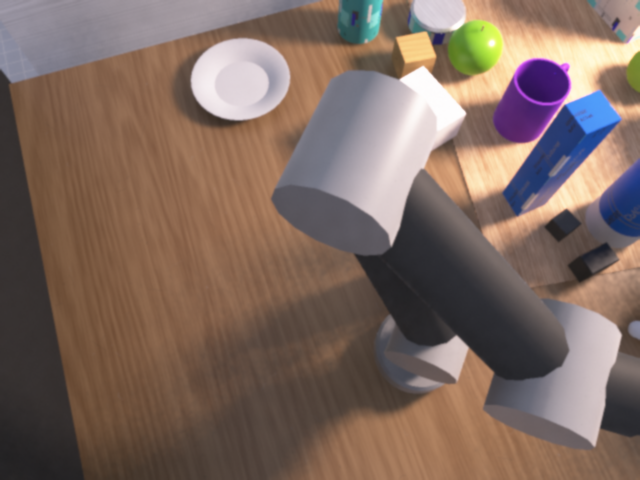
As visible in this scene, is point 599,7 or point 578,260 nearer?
point 578,260

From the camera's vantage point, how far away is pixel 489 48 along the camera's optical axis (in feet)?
2.65

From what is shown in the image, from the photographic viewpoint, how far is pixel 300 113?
0.84 metres

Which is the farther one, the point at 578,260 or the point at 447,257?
the point at 578,260

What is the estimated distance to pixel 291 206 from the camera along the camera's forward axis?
0.35 metres

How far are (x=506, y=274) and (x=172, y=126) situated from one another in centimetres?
59.5

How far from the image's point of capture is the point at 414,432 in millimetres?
680

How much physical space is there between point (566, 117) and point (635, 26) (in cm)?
38.6

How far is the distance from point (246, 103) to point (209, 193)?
6.00 inches

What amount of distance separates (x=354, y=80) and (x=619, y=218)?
514mm

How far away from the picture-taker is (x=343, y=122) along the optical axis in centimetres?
32.9

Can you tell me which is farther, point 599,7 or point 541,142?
point 599,7

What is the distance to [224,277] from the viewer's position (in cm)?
74.7

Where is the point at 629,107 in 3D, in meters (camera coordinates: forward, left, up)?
(0.851, -0.461, 0.197)

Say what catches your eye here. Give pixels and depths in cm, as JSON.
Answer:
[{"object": "plate", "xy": [240, 79], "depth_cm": 85.7}, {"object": "block", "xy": [412, 54], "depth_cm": 82.5}]

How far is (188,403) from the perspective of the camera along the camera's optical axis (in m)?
0.69

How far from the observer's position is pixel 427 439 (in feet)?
2.22

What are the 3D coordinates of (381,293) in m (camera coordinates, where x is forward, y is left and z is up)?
(0.472, -0.051, -0.044)
